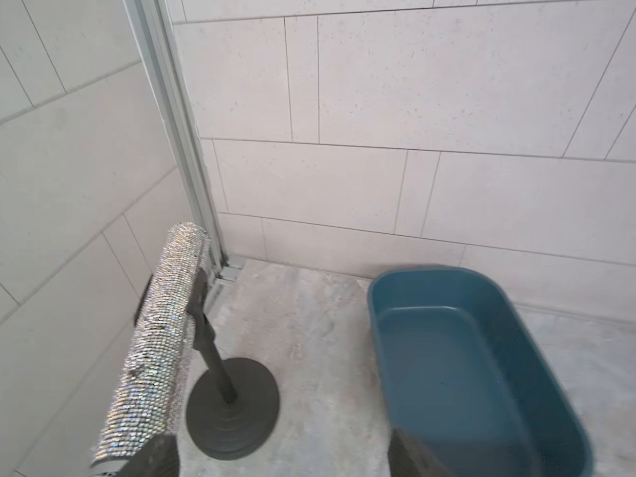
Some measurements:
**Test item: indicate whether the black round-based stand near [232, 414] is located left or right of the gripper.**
Left

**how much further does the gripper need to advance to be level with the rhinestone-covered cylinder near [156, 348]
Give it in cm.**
8.4 cm

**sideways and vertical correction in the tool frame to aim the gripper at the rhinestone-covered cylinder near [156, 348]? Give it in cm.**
7.5 cm to the left, then 4.0 cm down

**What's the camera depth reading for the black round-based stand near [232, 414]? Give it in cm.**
36.0 cm

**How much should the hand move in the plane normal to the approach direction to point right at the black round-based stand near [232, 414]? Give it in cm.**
5.9 cm to the left, then 21.6 cm down

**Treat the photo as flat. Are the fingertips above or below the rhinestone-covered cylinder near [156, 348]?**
Below

